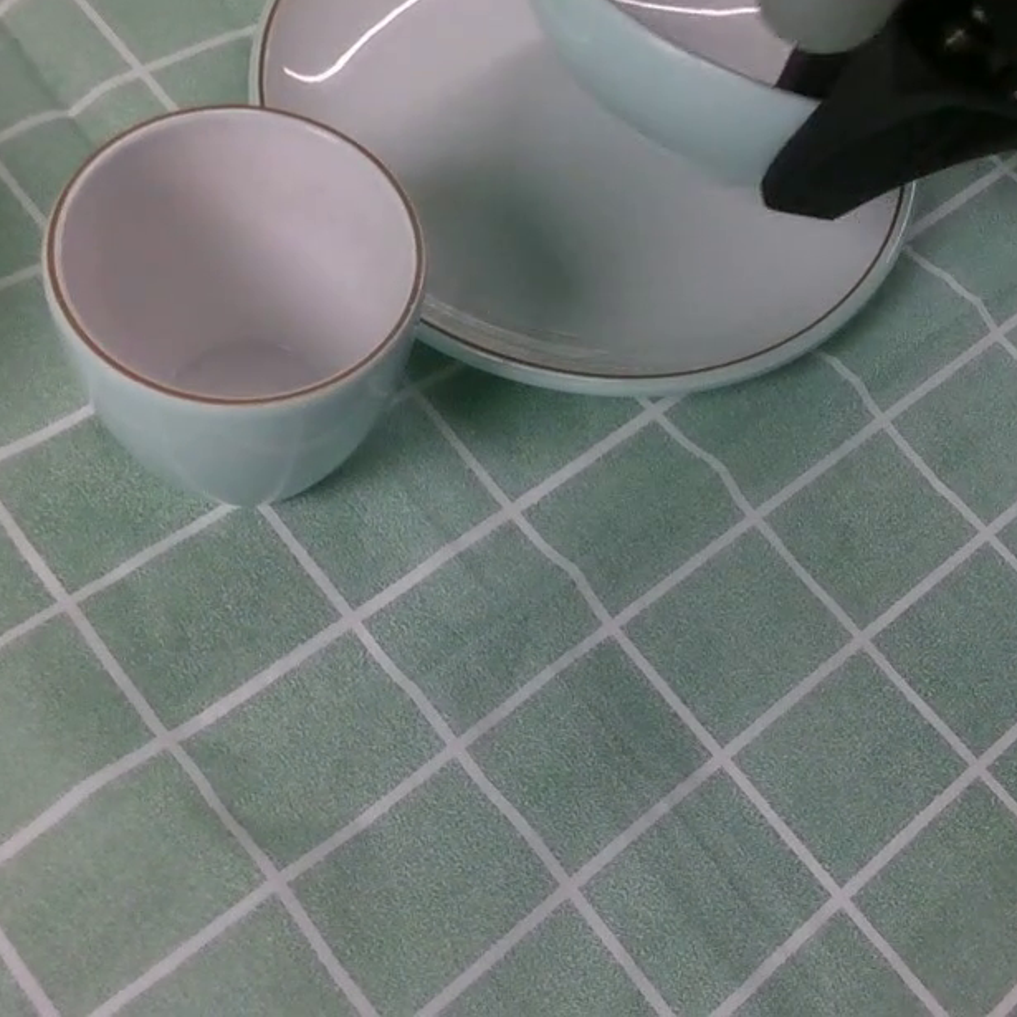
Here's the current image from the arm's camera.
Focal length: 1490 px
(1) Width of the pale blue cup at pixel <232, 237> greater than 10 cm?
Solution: no
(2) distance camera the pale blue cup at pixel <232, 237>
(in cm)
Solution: 34.3 cm
